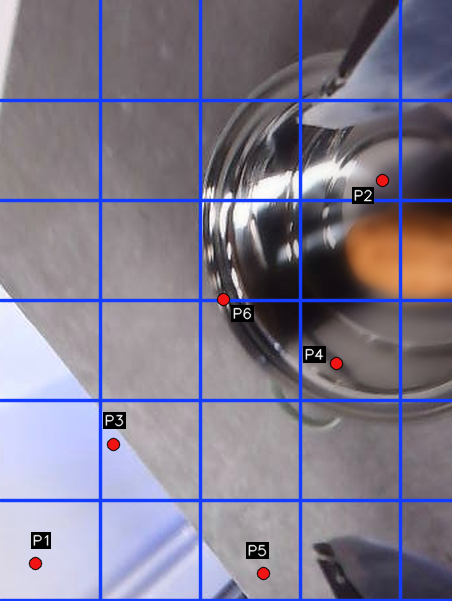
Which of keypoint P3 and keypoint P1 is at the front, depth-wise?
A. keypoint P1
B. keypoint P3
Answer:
A. keypoint P1
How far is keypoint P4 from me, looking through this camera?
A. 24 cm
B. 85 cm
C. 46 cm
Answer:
C. 46 cm
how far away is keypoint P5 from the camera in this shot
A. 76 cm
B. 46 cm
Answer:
A. 76 cm
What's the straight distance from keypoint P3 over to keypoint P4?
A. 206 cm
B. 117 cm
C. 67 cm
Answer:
B. 117 cm
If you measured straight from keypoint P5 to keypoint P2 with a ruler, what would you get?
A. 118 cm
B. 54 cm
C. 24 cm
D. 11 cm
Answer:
B. 54 cm
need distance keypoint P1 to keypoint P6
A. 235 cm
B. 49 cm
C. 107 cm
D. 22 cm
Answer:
C. 107 cm
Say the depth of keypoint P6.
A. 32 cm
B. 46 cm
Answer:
B. 46 cm
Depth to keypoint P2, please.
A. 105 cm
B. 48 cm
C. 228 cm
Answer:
B. 48 cm
